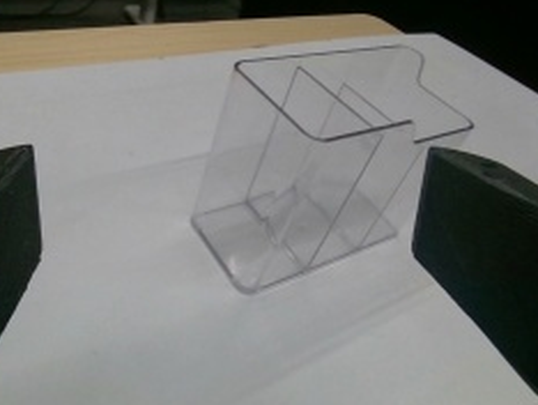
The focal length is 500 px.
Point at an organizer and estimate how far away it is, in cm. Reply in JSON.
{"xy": [332, 118], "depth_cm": 23.7}
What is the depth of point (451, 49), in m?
0.60
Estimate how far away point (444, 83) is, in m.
0.51
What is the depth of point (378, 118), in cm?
26.7
